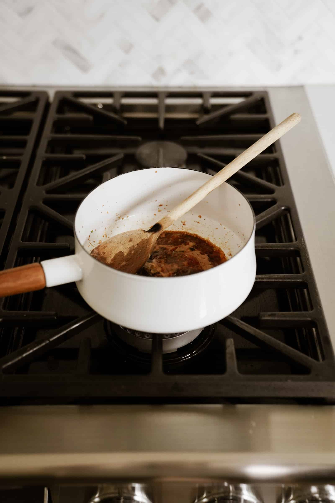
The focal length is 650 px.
* **the wooden spoon handle @ x=230, y=169 vs the saucepan rim @ x=171, y=278 farther:** the wooden spoon handle
* **depth diff the surface at x=175, y=0 - the wooden spoon @ x=145, y=241:** 0.275 m
* **the wooden spoon handle @ x=230, y=169 ↔ the wooden spoon @ x=145, y=241 distance:** 0.120 m
* **distance from the burner ring @ x=168, y=357 to the saucepan rim @ x=171, y=278:** 0.125 m
